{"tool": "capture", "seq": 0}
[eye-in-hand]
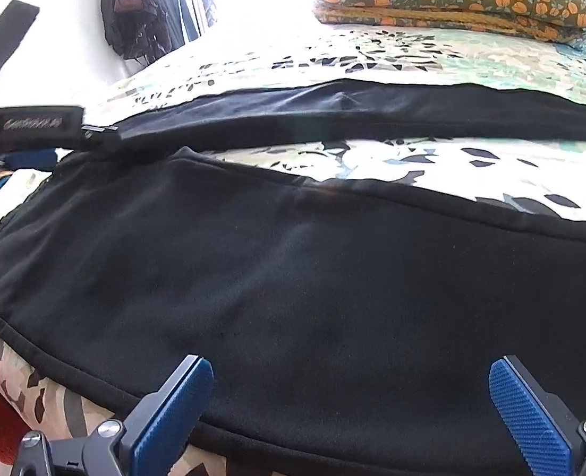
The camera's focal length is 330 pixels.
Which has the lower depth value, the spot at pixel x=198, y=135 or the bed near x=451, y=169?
The bed near x=451, y=169
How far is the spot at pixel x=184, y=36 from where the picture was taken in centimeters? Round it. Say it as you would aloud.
Two hundred thirty centimetres
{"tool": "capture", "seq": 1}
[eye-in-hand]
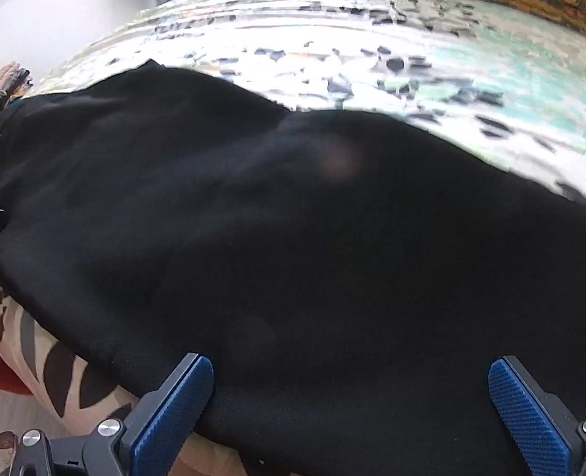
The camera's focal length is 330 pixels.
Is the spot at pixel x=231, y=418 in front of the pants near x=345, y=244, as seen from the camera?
Yes
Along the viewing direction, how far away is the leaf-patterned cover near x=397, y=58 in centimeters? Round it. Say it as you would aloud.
Thirty-one centimetres
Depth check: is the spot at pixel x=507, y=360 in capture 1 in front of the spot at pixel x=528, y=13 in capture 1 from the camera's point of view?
Yes
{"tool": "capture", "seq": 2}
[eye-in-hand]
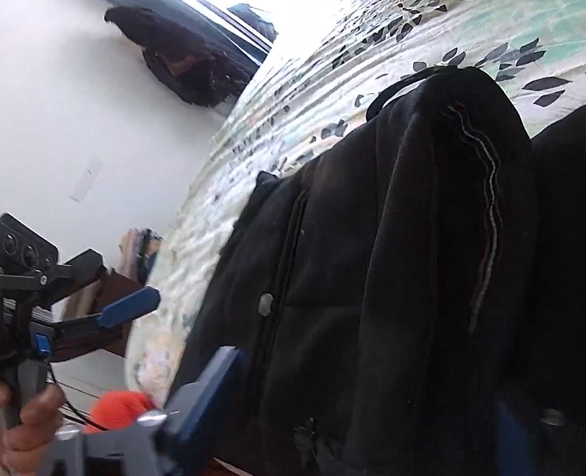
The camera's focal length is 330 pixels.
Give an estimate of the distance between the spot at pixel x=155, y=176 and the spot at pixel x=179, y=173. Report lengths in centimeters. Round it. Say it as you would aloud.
Twenty centimetres
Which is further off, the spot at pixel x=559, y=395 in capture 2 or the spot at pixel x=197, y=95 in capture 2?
The spot at pixel x=197, y=95 in capture 2
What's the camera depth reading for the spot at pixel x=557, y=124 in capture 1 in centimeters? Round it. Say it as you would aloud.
Twenty-two centimetres
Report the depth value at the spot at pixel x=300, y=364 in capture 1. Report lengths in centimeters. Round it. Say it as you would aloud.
Eleven centimetres
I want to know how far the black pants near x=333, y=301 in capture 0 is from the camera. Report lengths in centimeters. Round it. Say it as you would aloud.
Sixteen centimetres
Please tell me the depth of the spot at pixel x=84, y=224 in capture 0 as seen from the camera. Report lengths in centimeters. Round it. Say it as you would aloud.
Twenty-five centimetres
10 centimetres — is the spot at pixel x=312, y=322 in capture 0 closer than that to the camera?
No
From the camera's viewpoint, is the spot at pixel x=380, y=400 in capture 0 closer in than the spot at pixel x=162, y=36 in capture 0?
Yes
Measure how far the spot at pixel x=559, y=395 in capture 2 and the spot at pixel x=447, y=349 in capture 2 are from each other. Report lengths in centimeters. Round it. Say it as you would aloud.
Five centimetres
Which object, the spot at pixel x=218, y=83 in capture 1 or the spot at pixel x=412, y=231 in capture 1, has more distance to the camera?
The spot at pixel x=218, y=83 in capture 1
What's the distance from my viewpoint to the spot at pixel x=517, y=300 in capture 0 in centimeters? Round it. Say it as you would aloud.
Thirteen centimetres
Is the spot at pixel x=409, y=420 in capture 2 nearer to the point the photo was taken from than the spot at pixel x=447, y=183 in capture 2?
Yes
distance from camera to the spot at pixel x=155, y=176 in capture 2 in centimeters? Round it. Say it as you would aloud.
Two hundred twenty-three centimetres
